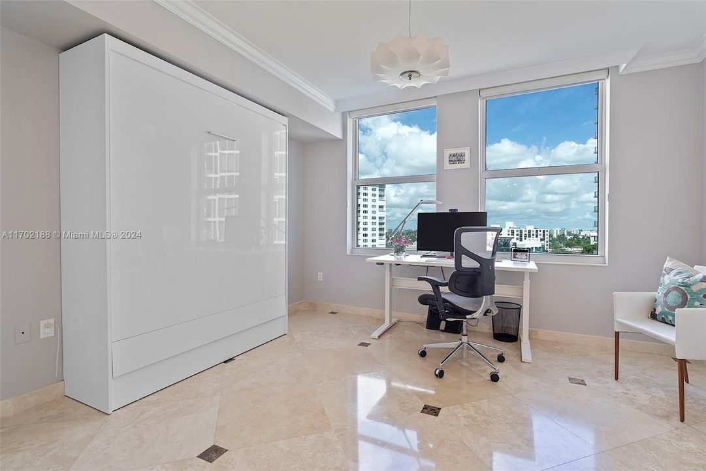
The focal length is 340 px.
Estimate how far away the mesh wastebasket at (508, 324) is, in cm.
338.7
